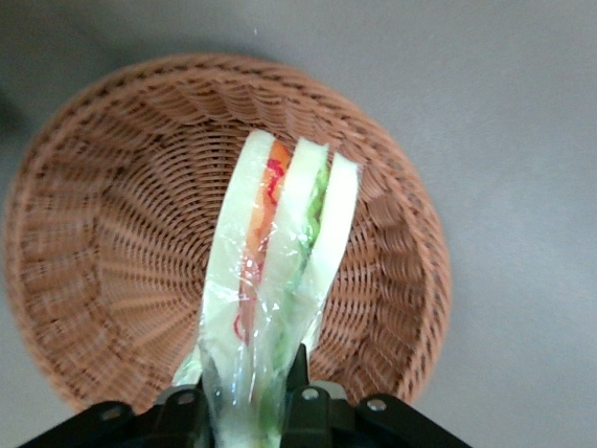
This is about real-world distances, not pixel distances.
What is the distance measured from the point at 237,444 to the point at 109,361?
0.235m

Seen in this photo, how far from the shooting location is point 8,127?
308 mm

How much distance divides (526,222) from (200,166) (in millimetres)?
233

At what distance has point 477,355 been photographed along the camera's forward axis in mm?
308

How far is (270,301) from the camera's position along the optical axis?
0.133 meters

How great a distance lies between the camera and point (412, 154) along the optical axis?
0.911 feet

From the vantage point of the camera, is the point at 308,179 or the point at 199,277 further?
the point at 199,277

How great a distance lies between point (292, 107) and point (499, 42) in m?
0.143

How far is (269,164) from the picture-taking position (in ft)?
0.471

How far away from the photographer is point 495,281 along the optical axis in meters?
0.292

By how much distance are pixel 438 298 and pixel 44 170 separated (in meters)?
0.258

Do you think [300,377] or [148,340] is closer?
[300,377]

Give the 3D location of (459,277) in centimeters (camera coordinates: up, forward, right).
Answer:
(-4.0, 29.5, 11.9)

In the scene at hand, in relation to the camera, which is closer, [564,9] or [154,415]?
[154,415]

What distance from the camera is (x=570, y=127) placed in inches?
10.30

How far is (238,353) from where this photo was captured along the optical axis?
0.421 feet

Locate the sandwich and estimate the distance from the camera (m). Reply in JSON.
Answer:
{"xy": [276, 264], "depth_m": 0.135}

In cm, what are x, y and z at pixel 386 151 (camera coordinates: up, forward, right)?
(4.1, 22.7, 5.0)

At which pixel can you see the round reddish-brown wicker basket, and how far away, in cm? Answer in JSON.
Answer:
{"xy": [93, 243], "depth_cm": 30.9}
